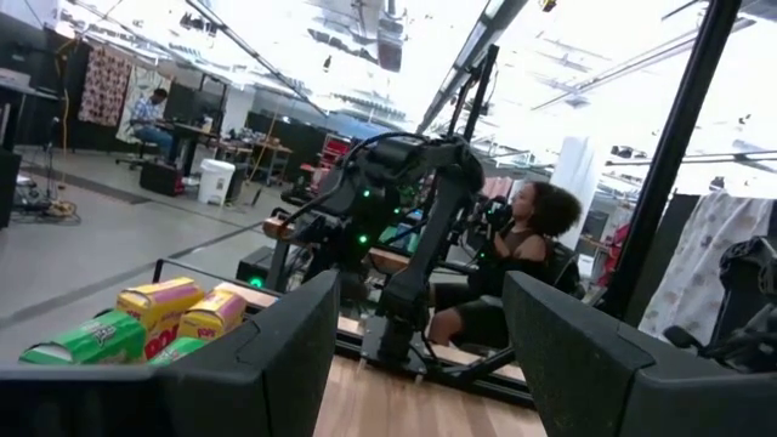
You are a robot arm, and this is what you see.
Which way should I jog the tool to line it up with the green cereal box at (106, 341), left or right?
Left.

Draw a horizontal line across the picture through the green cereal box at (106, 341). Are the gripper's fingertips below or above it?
Above.

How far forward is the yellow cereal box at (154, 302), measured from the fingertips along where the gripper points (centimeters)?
About 23.1 centimeters.

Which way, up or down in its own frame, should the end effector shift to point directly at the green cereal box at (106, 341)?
Down.

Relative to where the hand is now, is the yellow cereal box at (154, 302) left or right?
Left.

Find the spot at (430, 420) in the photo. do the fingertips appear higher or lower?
Higher.

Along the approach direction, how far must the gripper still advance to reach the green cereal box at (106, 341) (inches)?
About 6.0 inches.

